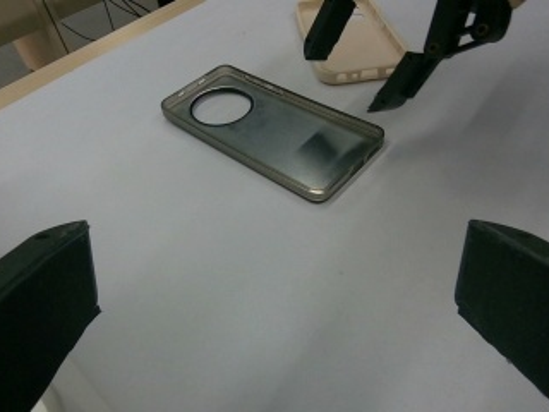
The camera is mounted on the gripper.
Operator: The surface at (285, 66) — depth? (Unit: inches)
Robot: 14 in.
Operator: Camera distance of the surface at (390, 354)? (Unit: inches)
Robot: 7 in.
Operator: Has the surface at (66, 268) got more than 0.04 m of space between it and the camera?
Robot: Yep.
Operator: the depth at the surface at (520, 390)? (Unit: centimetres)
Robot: 16 cm.
